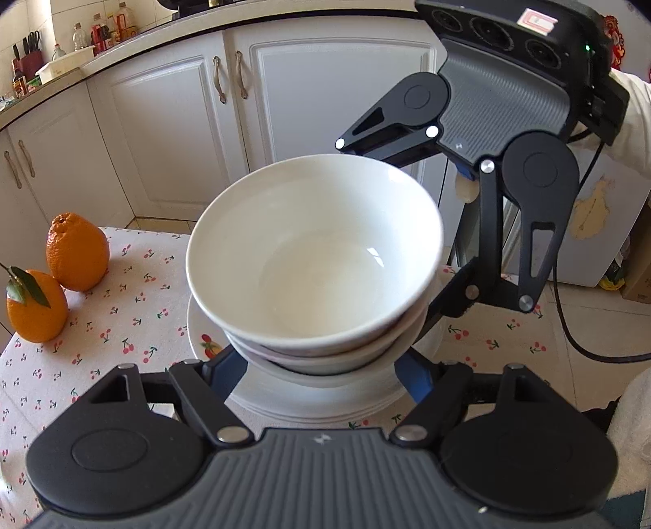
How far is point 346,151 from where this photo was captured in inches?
7.36

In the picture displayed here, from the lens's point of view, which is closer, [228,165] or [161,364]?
[161,364]

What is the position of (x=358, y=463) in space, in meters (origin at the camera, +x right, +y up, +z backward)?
(0.007, -0.037, -0.050)

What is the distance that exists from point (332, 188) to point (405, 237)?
0.046 metres

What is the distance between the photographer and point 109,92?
71.3 centimetres

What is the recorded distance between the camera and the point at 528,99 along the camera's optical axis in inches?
4.17

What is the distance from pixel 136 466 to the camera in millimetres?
43

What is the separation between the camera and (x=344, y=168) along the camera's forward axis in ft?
0.490

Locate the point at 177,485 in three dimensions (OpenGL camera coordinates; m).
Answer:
(-0.027, -0.039, -0.041)

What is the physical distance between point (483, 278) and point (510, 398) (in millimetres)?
68

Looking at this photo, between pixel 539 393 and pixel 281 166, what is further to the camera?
pixel 281 166

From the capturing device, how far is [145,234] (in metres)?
0.341

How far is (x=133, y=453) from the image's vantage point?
46 millimetres

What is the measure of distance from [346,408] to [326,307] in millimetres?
56

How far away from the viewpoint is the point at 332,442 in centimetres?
5.6

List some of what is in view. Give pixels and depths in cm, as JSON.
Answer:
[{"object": "cabinets", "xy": [171, 134], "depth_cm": 82.5}]

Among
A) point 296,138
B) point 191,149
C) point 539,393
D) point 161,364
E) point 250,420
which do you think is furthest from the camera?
point 191,149

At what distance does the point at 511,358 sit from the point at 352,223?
0.570 feet
